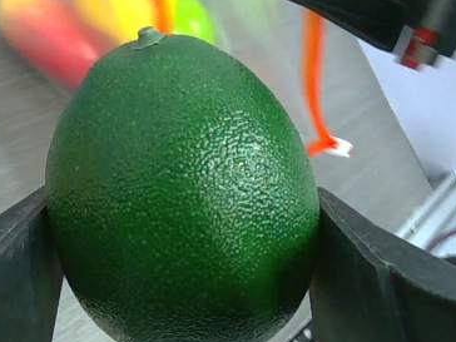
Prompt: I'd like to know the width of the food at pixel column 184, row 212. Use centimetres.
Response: About 6.5 centimetres across.

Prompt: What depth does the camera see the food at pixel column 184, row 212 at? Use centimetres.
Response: Its depth is about 9.9 centimetres.

